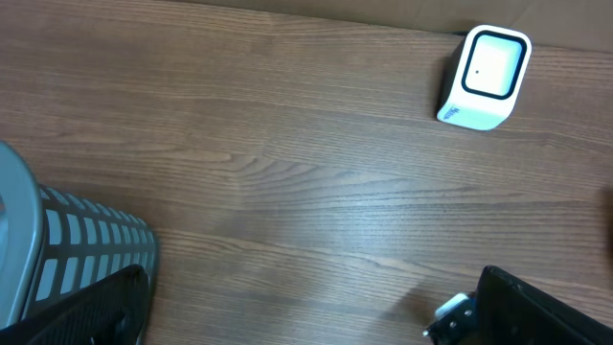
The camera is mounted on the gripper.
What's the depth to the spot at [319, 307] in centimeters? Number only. 43.2
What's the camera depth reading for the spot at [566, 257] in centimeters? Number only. 44.5
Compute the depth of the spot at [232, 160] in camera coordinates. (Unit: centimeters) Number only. 47.2
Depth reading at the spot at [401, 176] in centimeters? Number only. 46.8
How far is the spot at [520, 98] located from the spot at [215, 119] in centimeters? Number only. 48.5
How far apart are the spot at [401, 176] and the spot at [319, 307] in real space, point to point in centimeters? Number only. 22.3
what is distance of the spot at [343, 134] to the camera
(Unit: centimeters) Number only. 48.0
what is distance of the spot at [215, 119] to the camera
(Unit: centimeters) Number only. 48.5
